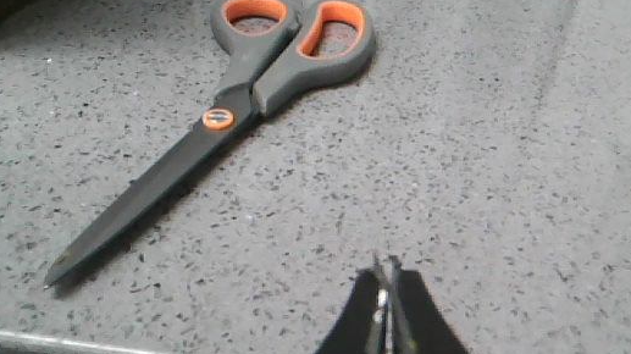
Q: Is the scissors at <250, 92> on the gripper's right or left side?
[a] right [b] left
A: b
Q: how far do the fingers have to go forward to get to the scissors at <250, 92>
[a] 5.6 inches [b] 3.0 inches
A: a
